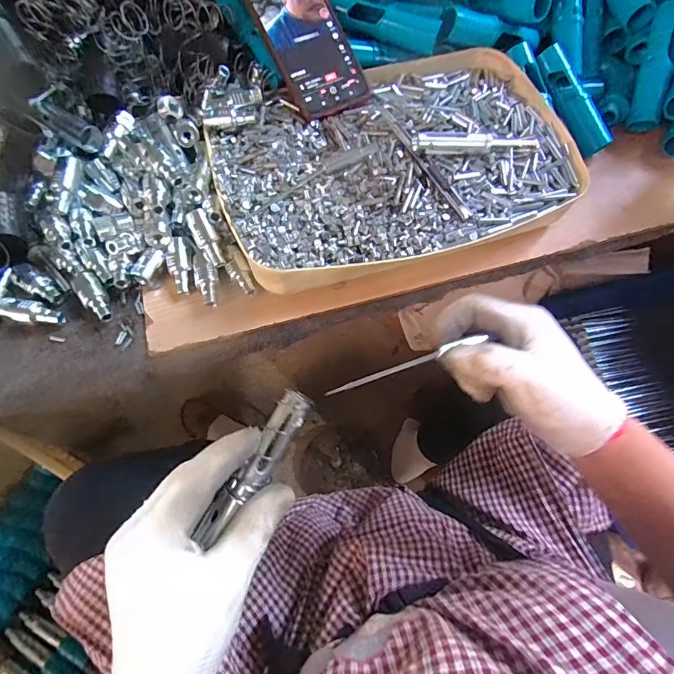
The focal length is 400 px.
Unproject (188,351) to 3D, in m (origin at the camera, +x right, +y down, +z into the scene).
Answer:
(-0.132, 0.012, 0.356)

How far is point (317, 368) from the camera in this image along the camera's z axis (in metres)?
0.96

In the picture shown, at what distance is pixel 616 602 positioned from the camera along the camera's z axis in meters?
0.21

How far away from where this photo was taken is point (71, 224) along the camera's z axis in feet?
1.22

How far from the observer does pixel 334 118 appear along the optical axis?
1.294 ft

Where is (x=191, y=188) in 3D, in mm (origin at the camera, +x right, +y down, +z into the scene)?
(-130, -133, 360)

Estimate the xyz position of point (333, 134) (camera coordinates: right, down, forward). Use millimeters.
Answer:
(-3, -196, 391)

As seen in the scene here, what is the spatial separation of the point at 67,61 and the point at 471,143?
375mm

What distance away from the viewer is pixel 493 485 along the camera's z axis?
45.6 centimetres

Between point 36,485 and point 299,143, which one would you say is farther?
point 36,485

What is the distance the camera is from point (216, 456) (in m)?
0.23

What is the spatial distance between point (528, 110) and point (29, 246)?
51.2cm

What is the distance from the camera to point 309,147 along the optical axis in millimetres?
381

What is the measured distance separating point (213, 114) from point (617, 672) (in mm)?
484

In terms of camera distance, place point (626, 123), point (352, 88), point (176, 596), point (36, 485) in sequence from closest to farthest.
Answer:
point (176, 596), point (352, 88), point (626, 123), point (36, 485)

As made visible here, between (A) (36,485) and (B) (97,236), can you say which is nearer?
(B) (97,236)

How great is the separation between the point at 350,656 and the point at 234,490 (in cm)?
11.0

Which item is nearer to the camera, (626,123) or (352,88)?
(352,88)

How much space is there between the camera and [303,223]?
34.6 cm

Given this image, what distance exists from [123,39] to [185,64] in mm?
57

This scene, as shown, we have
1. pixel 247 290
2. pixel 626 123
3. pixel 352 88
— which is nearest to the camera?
pixel 247 290

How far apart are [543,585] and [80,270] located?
437 mm

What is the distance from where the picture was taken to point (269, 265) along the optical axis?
0.33 m
